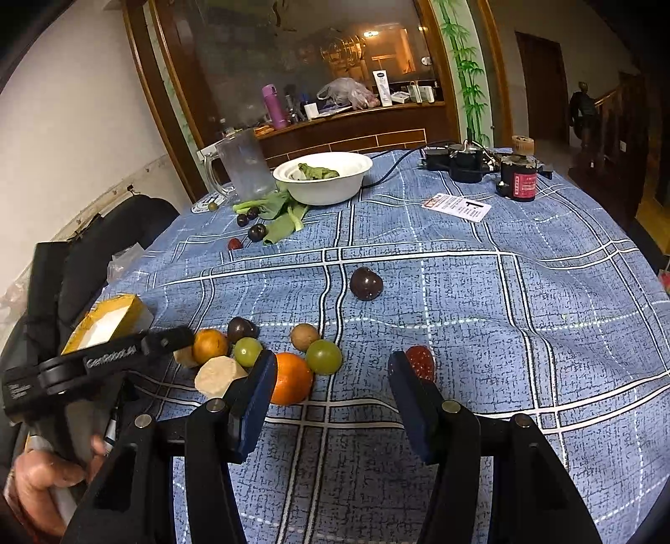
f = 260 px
Which one is deeper in the image, the brownish-orange fruit seen at <210, 345> or the red-labelled can seen at <518, 178>? Answer in JSON.
Answer:
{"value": "red-labelled can"}
which one is more distant the paper card seen at <457, 206> or the green grape seen at <323, 355>
Answer in JSON.
Answer:
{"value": "paper card"}
between the spot at <319, 174> and the dark plum seen at <365, 283> which is further from camera
Answer in JSON.
Answer:
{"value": "spot at <319, 174>"}
Based on this photo, what's the distance between the brownish-orange fruit seen at <210, 345> and the dark plum seen at <365, 283>, in inches? Answer in JSON.
Answer:
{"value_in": 5.4}
